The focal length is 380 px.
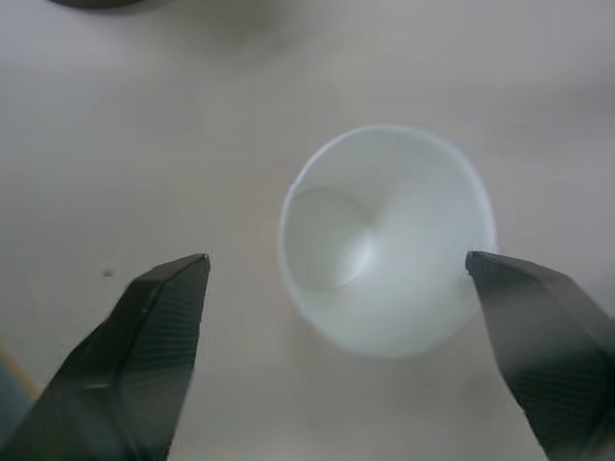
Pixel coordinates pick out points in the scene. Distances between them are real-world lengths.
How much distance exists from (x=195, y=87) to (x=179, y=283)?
13.9 cm

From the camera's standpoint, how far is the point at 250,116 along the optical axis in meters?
0.194

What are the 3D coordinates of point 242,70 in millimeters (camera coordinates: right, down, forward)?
(-31, -82, 193)

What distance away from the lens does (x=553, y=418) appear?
2.72 inches

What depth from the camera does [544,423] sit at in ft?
0.232

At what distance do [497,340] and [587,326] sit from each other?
24 millimetres

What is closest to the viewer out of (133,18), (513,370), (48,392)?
(48,392)

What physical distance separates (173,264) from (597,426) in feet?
0.284

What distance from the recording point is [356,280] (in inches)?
7.94

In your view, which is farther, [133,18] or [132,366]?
[133,18]

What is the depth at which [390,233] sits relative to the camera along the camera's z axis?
196 millimetres

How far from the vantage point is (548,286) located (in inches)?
2.86

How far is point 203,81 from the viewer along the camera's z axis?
0.188 m

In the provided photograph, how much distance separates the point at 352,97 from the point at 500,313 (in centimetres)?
15.1

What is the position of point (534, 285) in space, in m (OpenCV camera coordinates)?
(0.046, 0.011, 0.075)

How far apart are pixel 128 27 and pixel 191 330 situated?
16.2 cm

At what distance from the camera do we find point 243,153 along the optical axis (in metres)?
0.194

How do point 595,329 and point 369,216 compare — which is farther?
point 369,216

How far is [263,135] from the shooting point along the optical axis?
0.642ft

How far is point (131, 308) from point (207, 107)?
14.5cm

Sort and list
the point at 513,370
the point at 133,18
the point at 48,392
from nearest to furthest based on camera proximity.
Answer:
the point at 48,392, the point at 513,370, the point at 133,18

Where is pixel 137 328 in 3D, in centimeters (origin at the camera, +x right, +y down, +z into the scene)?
(-2.8, 1.7, 6.3)

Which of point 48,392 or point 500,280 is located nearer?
point 48,392
